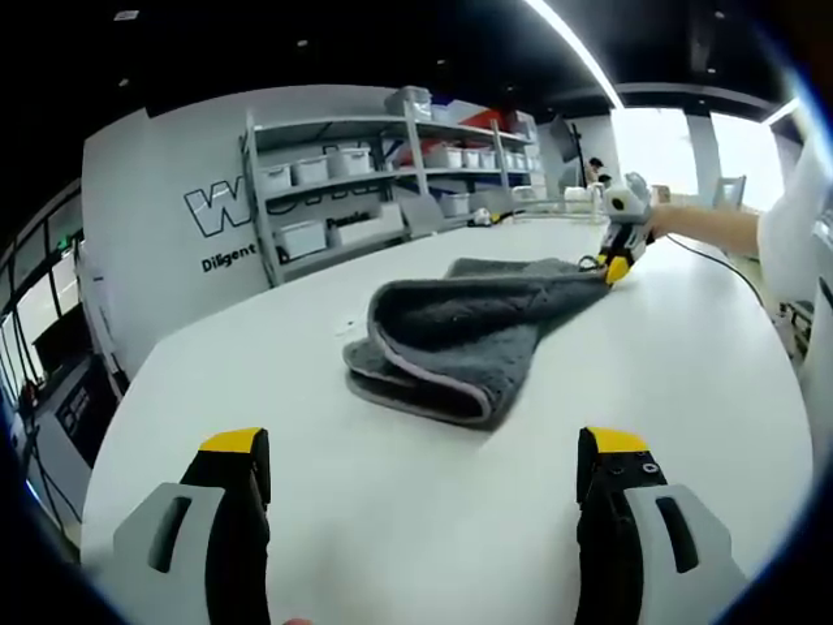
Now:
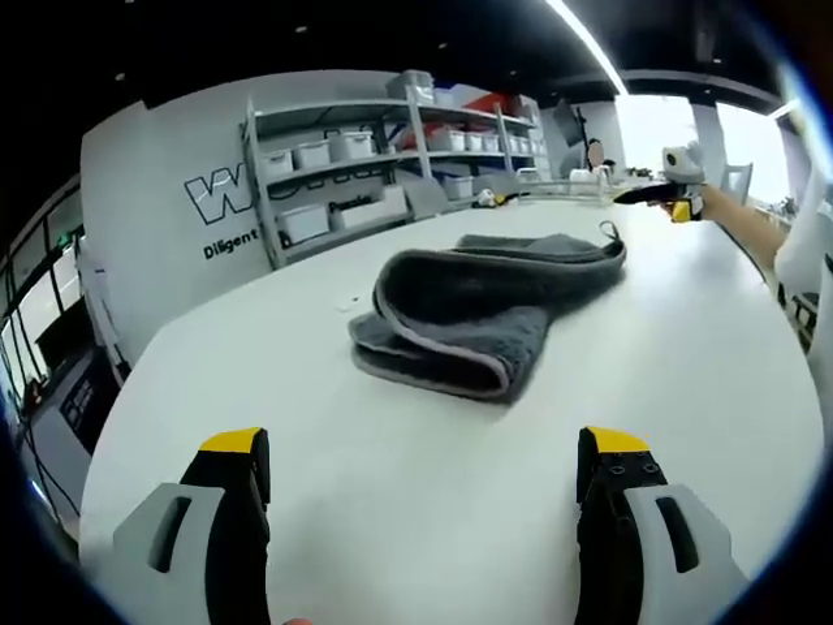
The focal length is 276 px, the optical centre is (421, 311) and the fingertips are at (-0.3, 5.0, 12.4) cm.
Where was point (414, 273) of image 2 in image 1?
[404, 302]
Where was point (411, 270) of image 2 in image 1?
[402, 299]
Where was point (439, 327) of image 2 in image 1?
[428, 354]
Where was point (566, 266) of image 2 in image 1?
[555, 292]
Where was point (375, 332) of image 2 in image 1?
[368, 358]
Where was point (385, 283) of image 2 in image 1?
[376, 312]
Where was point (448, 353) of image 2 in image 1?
[435, 381]
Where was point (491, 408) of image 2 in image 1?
[475, 433]
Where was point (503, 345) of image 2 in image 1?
[486, 376]
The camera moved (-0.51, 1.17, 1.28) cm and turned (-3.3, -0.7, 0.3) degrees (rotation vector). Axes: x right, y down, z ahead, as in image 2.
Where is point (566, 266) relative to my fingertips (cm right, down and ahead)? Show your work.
Same point in image 1: (555, 292)
Lens distortion: too large to triangulate
Estimated depth ~ 24.0 cm
Right of the camera ~ 14.1 cm
Down from the camera ~ -4.4 cm
From the fingertips = (right, down, depth) - fingertips = (14.1, -4.4, 24.0) - (-0.3, 5.0, 12.4) = (14.4, -9.4, 11.6) cm
Would closing now pinch that exact spot? no
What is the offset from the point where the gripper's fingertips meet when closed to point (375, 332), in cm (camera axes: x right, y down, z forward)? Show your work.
Same point in image 1: (368, 358)
Lens distortion: too large to triangulate
Estimated depth ~ 25.6 cm
Right of the camera = (x - centre x) * depth / focal length = (375 - 421) * 25.6 / 276 = -4.3 cm
Down from the camera = (y - centre y) * depth / focal length = (332 - 311) * 25.6 / 276 = 1.9 cm
From the fingertips = (right, down, depth) - fingertips = (-4.3, 1.9, 25.6) - (-0.3, 5.0, 12.4) = (-4.0, -3.1, 13.2) cm
Would closing now pinch that exact spot? no
